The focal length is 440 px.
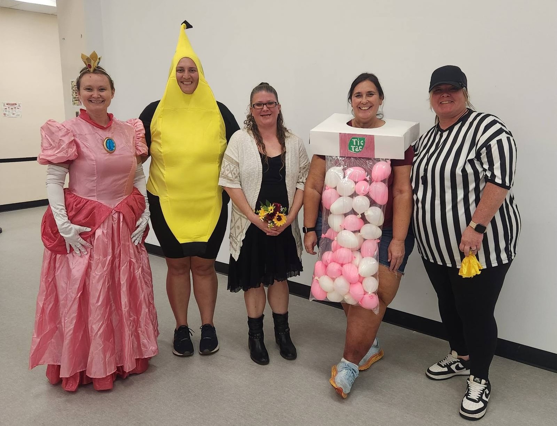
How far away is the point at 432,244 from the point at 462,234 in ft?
0.45

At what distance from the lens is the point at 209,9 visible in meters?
3.53

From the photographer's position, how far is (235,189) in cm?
221

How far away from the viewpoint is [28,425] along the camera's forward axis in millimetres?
1924

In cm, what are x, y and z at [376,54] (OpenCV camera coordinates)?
(60, -97, 268)

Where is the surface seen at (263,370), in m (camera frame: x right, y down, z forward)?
(-0.08, 0.83, 2.33)

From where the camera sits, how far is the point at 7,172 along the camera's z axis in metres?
6.46

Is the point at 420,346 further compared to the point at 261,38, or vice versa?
the point at 261,38

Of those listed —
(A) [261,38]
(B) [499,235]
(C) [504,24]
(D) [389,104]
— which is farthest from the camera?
(A) [261,38]

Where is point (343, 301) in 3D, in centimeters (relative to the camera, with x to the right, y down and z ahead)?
(32, 44, 218)

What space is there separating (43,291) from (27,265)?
2332 millimetres

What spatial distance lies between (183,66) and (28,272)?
272 centimetres

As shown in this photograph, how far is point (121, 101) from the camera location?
14.5ft

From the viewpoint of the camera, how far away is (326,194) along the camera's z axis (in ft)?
6.59

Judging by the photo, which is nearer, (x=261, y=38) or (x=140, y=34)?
(x=261, y=38)

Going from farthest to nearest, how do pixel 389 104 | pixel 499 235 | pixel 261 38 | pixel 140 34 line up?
pixel 140 34, pixel 261 38, pixel 389 104, pixel 499 235

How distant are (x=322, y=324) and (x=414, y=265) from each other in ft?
2.32

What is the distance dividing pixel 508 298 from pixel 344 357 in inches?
39.6

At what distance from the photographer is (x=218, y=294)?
3414mm

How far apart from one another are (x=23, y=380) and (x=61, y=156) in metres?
1.20

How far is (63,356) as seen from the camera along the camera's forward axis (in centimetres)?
209

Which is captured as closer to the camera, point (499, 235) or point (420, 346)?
point (499, 235)

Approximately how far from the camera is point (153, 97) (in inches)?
163
